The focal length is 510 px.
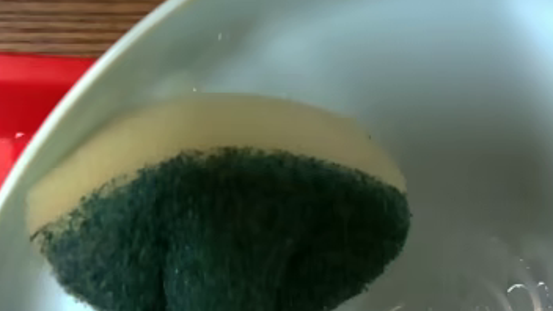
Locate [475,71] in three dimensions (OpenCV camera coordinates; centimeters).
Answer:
(3.8, -1.6, 10.2)

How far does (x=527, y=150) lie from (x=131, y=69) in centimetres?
8.4

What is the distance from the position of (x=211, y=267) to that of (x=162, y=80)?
3.3 centimetres

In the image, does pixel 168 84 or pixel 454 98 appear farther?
pixel 454 98

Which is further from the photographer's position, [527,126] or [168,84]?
[527,126]

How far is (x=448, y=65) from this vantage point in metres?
0.100

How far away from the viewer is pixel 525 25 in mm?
100

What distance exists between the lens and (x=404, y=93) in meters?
0.101

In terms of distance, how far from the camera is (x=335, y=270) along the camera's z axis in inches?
3.01

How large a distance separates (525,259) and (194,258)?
8.7cm

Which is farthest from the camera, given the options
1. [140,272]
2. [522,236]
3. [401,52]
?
[522,236]

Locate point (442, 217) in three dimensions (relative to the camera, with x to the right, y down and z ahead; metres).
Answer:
(0.035, 0.013, 0.113)

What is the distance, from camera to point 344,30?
0.301 feet

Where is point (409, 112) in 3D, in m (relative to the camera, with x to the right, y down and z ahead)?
(0.026, -0.009, 0.103)

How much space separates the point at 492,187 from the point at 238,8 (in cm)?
6.9

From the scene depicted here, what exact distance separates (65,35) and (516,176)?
0.330 ft

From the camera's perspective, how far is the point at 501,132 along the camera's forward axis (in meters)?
0.110

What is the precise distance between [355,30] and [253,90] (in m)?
0.021

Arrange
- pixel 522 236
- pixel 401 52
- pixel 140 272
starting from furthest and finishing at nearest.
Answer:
pixel 522 236, pixel 401 52, pixel 140 272

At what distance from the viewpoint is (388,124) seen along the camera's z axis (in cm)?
10.2

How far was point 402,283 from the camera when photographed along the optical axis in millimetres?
112

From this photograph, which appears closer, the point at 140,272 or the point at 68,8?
the point at 140,272

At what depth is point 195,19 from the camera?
0.081 metres
